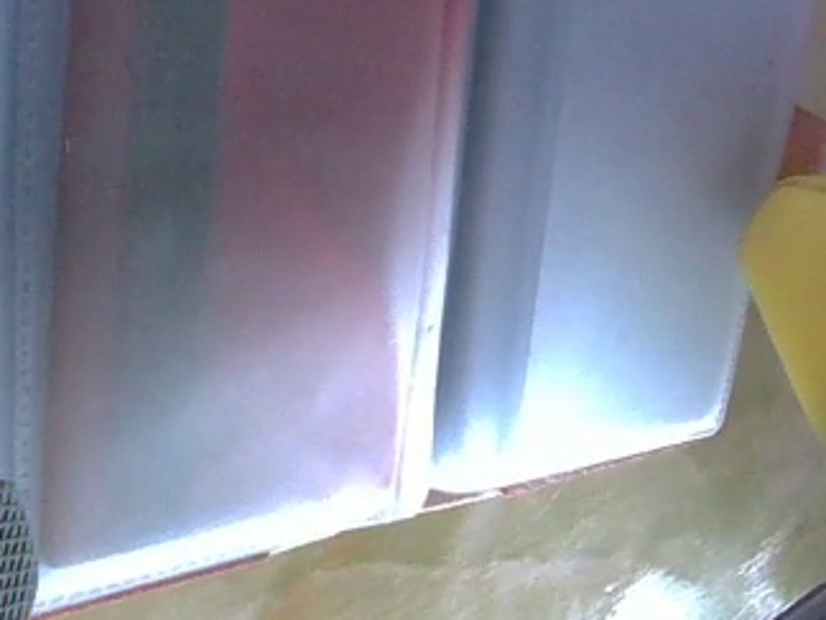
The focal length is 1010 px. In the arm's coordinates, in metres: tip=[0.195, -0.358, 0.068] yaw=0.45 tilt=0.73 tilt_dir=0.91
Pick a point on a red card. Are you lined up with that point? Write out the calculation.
Red card: at (266, 187)
Spot straight below the gripper: (264, 341)
Error right in the picture: about 0.001 m
Error up in the picture: about 0.021 m
Picture right, in the arm's axes = (cos(yaw), sin(yaw)) = (cos(0.45), sin(0.45)) = (0.900, 0.435)
Picture up, in the arm's axes = (-sin(yaw), cos(yaw)) = (-0.435, 0.900)
Move = error right * picture right + error up * picture up = 0.001 * (0.900, 0.435) + 0.021 * (-0.435, 0.900) = (-0.008, 0.019) m
Target = tip + move = (0.195, -0.358) + (-0.008, 0.019) = (0.187, -0.339) m
Length of the move = sqrt((-0.008)^2 + 0.019^2) = 0.021 m
Lined up (within 0.02 m)? 0.021 >= 0.02, so no
